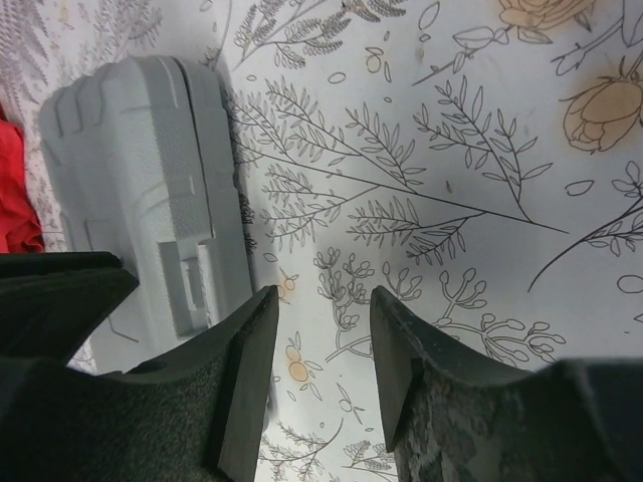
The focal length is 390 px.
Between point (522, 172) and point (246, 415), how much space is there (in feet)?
0.339

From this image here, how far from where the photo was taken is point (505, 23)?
0.368 ft

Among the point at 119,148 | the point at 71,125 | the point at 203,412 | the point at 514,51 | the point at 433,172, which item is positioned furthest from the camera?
the point at 71,125

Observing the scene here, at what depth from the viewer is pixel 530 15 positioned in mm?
108

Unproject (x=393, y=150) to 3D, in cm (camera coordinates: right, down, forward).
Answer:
(2.5, -3.5, 14.2)

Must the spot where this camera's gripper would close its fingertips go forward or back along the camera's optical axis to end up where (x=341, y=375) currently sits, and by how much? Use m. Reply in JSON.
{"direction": "forward", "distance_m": 0.035}

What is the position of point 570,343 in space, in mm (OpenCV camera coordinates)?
(76, 31, 121)

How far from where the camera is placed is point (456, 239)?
5.33 inches

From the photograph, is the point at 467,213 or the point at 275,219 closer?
the point at 467,213

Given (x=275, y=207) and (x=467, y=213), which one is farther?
(x=275, y=207)

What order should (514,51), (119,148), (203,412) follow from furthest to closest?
1. (119,148)
2. (514,51)
3. (203,412)

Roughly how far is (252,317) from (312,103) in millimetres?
94

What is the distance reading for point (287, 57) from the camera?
161mm

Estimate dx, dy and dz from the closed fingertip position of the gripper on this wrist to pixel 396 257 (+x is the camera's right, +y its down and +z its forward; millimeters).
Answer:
(28, -14, 2)

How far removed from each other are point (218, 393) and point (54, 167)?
0.662 feet

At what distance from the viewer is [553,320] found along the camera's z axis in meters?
0.123

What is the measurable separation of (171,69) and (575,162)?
15.0cm

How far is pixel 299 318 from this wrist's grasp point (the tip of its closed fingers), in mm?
48

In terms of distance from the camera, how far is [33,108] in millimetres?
336

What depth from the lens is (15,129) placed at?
0.354 metres

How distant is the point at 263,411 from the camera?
0.379ft

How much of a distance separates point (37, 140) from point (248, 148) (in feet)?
0.896

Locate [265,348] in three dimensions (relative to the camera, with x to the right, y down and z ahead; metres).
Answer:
(-0.018, 0.031, 0.119)

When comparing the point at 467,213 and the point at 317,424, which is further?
the point at 317,424

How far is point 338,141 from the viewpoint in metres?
0.156

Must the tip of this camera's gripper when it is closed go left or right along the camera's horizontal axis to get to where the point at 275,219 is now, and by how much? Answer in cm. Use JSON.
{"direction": "left", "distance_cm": 2.3}

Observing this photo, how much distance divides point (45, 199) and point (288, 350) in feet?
1.017
